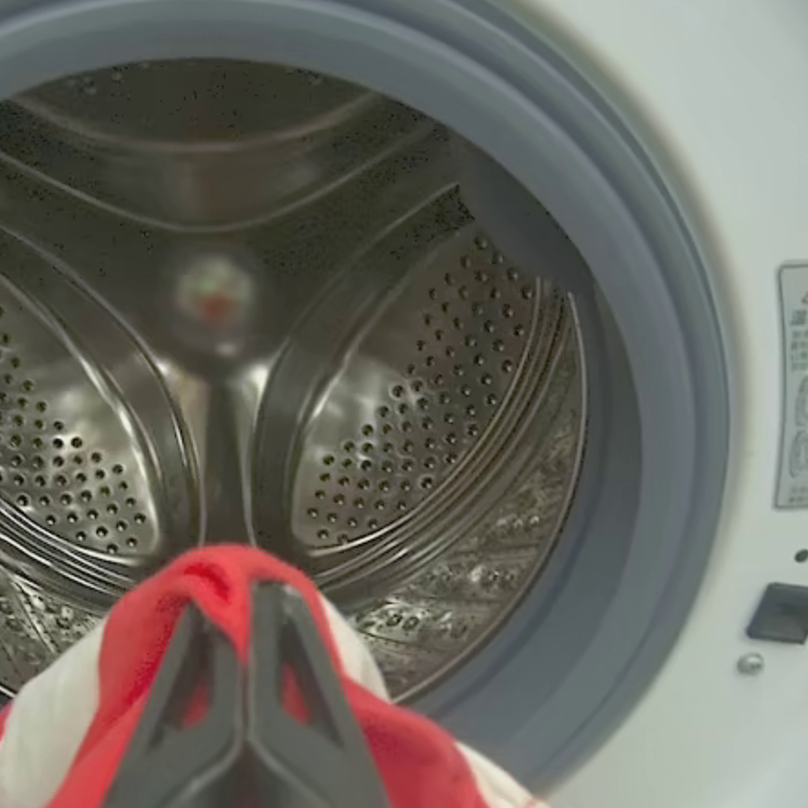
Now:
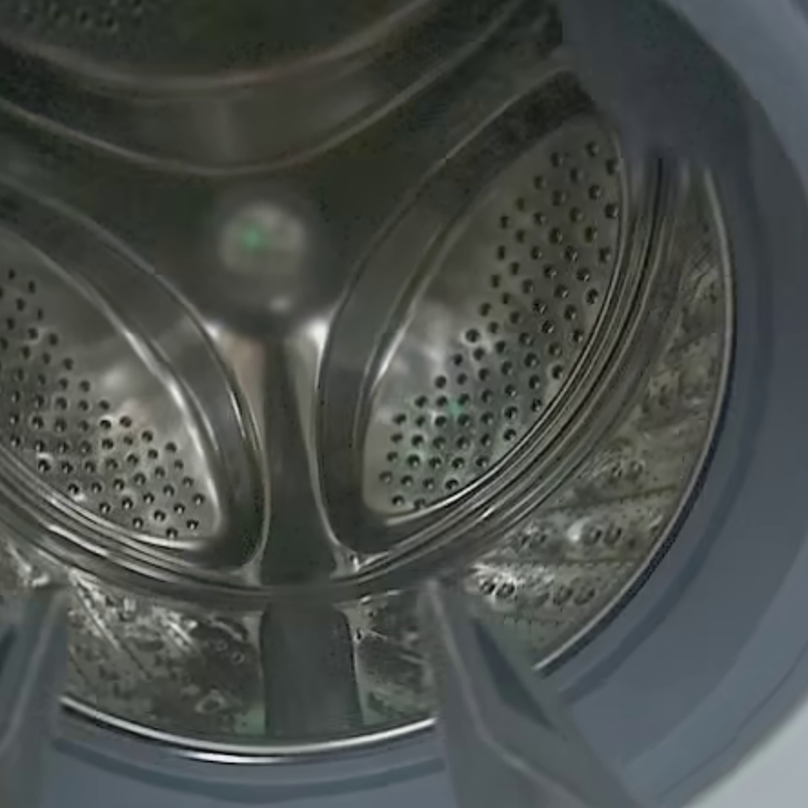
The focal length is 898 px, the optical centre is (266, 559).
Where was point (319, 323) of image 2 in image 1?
[260, 368]
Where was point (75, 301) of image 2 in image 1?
[37, 328]
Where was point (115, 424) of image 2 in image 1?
[67, 444]
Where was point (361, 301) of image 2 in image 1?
[299, 351]
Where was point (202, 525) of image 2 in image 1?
[141, 543]
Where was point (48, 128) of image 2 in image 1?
[27, 172]
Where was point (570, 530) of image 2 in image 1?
[472, 572]
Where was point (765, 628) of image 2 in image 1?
[588, 661]
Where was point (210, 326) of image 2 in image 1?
[160, 363]
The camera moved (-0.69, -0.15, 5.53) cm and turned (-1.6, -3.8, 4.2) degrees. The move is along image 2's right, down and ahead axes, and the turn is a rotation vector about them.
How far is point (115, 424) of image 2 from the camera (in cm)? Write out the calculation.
Match in image 1: (67, 444)
Lens distortion: small
Corrected for the turn = (67, 444) rotated by (1.6, 3.8, -4.2) degrees = (119, 433)
Disparity in y = 433 - 424 = 9 px, too small to triangulate
Depth by eye ≈ 64.5 cm
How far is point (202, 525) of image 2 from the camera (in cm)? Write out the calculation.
Match in image 1: (141, 543)
Lens distortion: small
Corrected for the turn = (141, 543) rotated by (1.6, 3.8, -4.2) degrees = (199, 525)
Disparity in x = 199 - 202 = -3 px, too small to triangulate
Depth by eye ≈ 68.0 cm
